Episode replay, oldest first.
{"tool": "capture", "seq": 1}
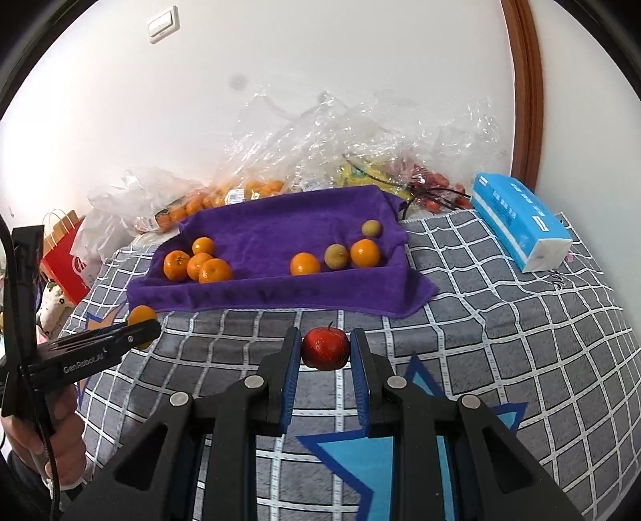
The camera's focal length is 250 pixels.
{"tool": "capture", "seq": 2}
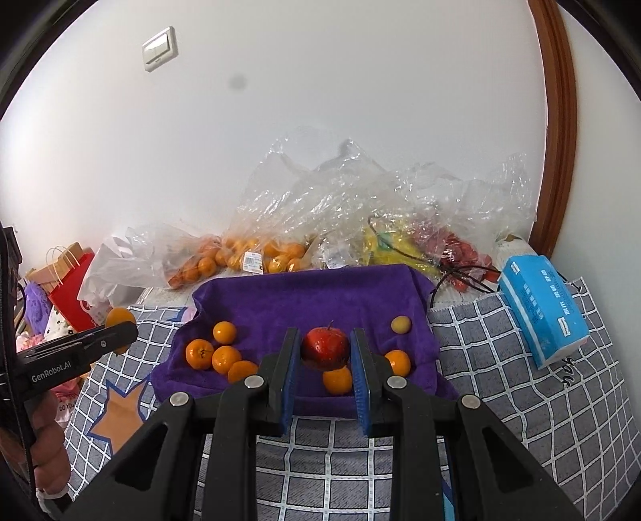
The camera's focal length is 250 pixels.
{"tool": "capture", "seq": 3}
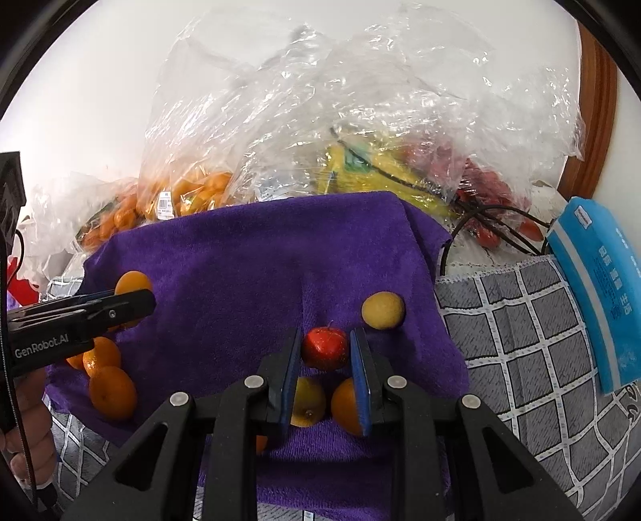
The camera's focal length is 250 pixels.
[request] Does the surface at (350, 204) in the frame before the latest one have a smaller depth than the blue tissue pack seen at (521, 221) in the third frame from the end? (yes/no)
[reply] No.
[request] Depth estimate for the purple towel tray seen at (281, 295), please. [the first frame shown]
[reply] 24.7 cm.
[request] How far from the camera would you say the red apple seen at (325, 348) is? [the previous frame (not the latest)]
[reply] 11.1 cm.
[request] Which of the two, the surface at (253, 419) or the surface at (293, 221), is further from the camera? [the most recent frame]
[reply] The surface at (293, 221).
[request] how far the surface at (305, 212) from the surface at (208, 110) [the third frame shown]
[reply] 18.5 cm.
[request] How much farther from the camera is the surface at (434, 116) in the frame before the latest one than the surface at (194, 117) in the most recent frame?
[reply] 11.9 cm.
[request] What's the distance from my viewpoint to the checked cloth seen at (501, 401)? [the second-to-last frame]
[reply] 19.9 cm.
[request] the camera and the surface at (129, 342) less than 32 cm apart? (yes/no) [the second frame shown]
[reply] Yes.
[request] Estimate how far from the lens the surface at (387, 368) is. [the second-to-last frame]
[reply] 8.8 cm.
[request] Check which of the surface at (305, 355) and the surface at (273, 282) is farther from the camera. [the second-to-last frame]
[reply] The surface at (273, 282).
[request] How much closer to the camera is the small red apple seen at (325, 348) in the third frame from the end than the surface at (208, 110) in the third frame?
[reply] 10.7 cm.
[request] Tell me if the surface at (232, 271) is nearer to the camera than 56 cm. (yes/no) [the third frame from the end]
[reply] Yes.
